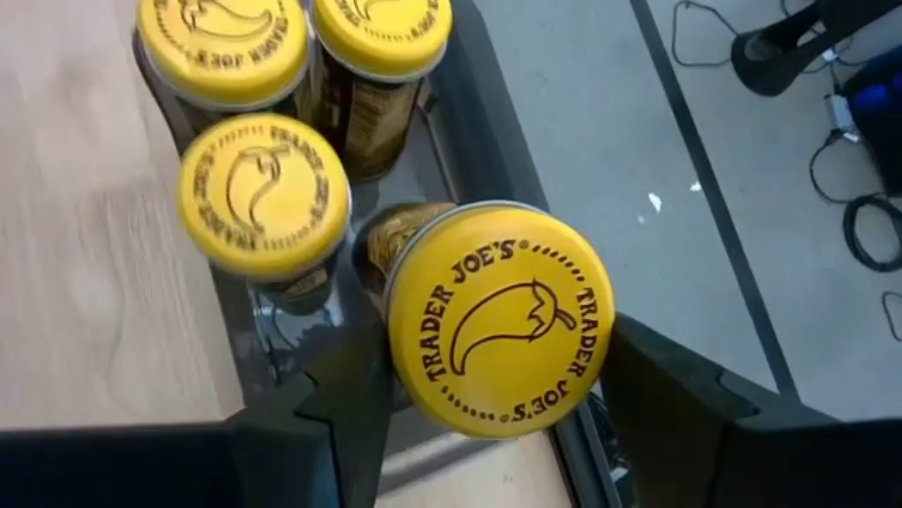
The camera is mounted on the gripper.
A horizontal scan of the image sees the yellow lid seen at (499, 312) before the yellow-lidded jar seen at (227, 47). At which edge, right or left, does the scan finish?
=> Left
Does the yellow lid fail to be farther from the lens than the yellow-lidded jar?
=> Yes
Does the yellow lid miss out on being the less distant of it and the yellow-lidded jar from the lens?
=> No
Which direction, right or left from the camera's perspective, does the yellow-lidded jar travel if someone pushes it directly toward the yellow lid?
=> Right
